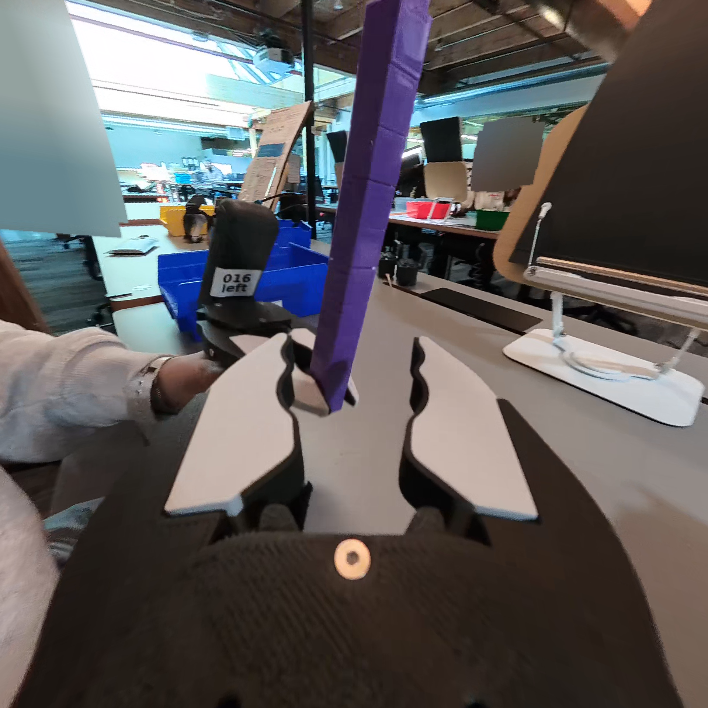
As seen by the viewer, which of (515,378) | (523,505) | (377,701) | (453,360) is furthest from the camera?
(515,378)

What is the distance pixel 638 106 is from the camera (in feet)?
1.148

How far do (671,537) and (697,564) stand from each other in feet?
0.065

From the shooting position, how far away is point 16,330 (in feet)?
0.925

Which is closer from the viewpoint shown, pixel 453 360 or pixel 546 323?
pixel 453 360

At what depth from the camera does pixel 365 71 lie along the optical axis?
0.119 meters

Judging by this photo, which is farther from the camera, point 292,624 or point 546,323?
point 546,323

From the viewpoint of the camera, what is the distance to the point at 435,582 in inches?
1.89

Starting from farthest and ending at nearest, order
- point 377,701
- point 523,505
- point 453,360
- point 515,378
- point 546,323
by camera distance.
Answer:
point 546,323
point 515,378
point 453,360
point 523,505
point 377,701

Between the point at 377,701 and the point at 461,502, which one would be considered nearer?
the point at 377,701

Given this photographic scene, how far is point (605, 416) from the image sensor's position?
36.0cm

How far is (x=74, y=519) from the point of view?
313 mm

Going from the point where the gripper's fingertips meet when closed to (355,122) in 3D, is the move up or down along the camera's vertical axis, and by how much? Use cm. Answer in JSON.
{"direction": "up", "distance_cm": 9.2}

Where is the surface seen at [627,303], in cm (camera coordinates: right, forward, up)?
(30.9, 33.7, 5.7)

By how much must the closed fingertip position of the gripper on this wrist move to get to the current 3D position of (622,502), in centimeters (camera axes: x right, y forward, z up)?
(23.7, 11.6, -13.8)

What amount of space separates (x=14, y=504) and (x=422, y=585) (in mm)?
343

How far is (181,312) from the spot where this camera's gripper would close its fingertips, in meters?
0.394

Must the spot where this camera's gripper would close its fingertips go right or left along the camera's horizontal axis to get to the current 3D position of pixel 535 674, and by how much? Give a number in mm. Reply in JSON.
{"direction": "right", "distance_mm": 24}

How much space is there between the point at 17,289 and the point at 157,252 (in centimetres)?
90.9

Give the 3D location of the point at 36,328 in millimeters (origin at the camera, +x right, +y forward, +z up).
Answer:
(-1509, 1412, 122)

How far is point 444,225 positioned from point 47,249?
4.971 m

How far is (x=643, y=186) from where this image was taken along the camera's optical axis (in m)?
0.335

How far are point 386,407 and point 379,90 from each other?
29.9 cm

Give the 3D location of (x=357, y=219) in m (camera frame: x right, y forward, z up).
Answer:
(0.001, 0.139, 0.063)

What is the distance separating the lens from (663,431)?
340 millimetres

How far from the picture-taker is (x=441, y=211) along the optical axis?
2.175 m

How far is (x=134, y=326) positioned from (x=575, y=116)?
742 millimetres
